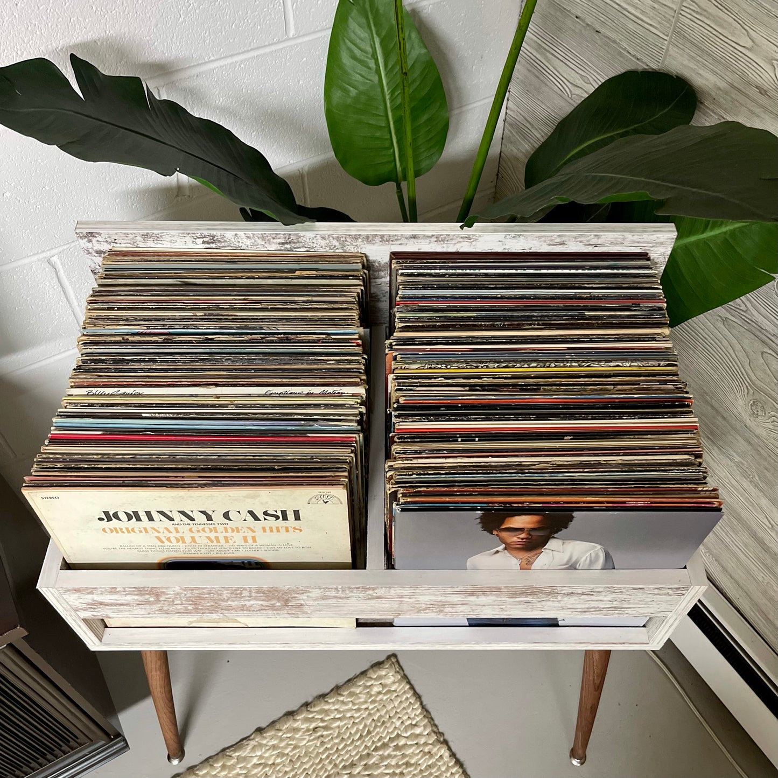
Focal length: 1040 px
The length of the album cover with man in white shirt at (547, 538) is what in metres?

0.310

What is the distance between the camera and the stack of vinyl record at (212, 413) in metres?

1.055

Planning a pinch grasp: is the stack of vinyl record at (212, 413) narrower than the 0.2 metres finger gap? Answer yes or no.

No

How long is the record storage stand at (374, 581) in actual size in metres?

0.696

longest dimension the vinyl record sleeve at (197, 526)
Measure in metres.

0.308

